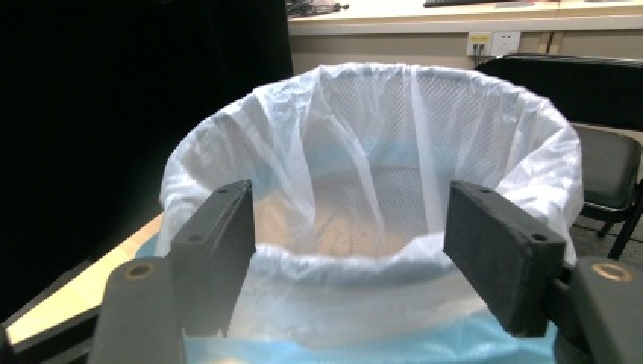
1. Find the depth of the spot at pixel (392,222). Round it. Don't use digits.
thirty-six centimetres
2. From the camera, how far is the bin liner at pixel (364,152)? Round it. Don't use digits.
thirty-two centimetres
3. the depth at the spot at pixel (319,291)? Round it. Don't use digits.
twelve centimetres
